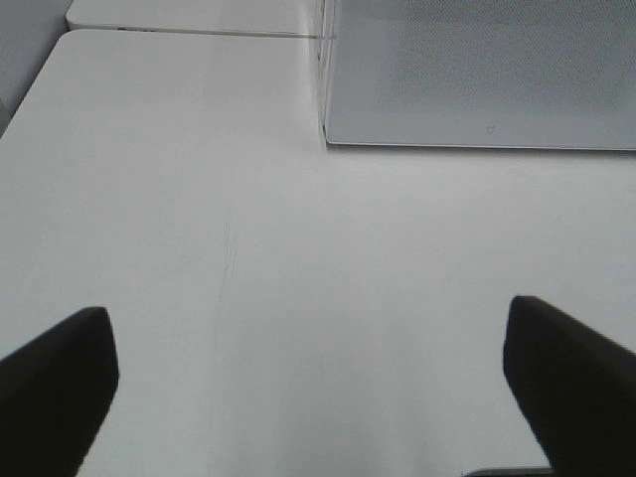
Distance from the claw tips to the microwave seen at x=477, y=80 is estimated at 42.4 centimetres.
